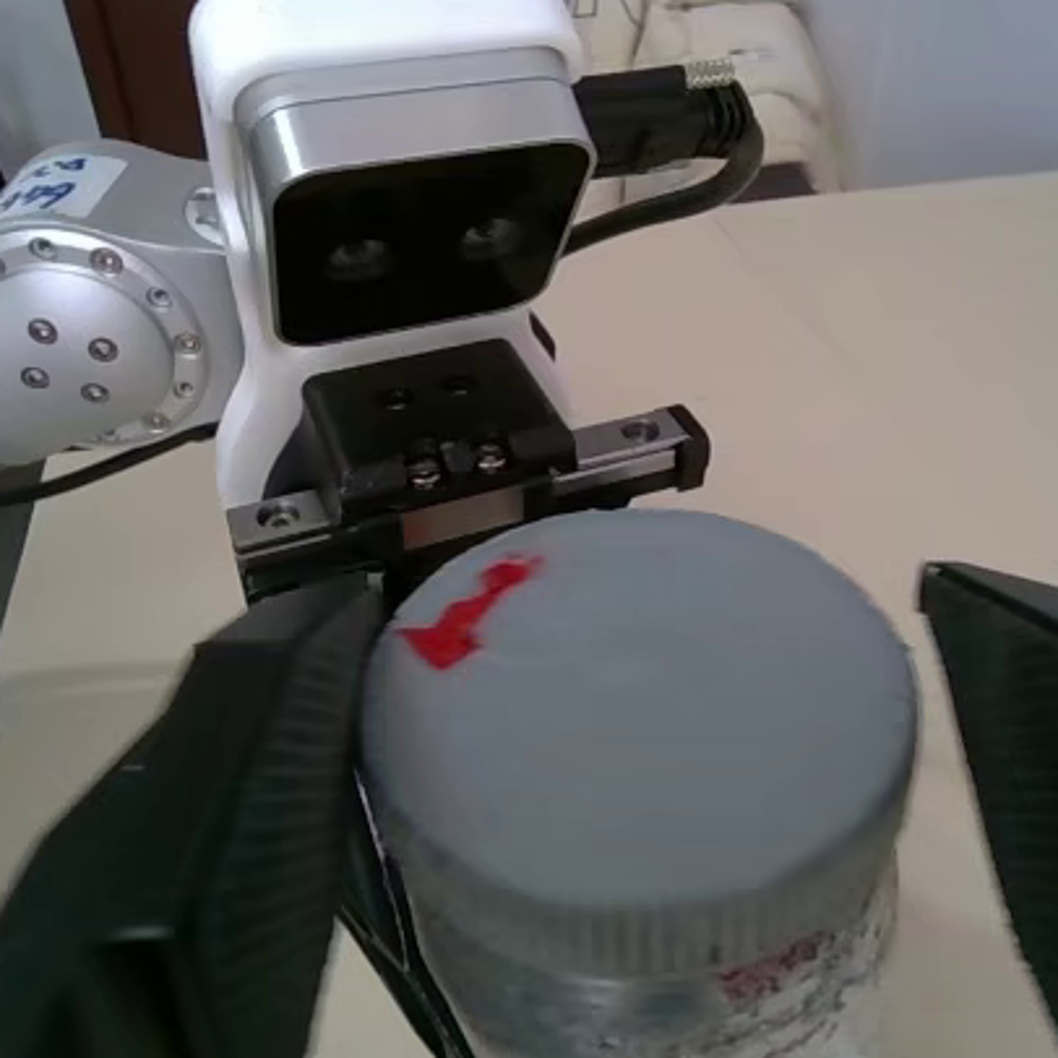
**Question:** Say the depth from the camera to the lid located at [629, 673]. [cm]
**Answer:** 8.8 cm

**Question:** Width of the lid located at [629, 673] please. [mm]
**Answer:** 45 mm

